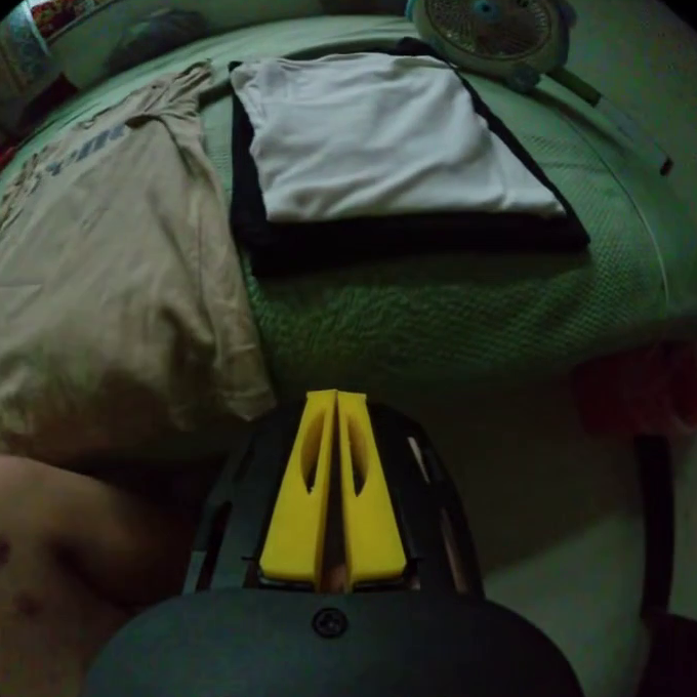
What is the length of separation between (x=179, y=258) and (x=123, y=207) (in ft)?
0.44

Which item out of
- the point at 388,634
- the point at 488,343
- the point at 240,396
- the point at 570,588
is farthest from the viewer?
the point at 570,588

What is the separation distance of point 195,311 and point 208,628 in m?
0.18

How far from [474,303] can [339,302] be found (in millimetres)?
105

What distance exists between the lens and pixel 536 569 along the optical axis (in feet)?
1.78

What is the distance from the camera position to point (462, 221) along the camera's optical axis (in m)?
0.20

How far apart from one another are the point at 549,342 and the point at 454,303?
0.11m

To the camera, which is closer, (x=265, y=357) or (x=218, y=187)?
(x=265, y=357)

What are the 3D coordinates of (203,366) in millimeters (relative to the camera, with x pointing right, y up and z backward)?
(-100, -9, -184)

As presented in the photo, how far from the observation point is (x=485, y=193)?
202mm

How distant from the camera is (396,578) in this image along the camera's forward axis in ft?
0.17

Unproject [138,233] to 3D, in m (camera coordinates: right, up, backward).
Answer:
(-0.187, 0.114, -0.214)

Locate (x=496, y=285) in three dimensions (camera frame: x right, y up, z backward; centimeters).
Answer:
(11.9, 5.5, -21.6)

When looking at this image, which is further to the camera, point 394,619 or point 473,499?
point 473,499

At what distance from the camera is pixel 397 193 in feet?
0.62

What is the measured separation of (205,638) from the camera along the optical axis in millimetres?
30

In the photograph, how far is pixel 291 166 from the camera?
190mm

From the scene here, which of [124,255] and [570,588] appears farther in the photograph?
[570,588]

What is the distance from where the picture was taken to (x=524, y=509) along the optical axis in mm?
611

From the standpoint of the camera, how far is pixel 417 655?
0.03 meters

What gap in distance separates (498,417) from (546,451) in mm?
186

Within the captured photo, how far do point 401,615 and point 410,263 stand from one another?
20.5cm

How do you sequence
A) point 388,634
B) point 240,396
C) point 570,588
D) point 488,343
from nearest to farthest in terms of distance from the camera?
point 388,634
point 240,396
point 488,343
point 570,588
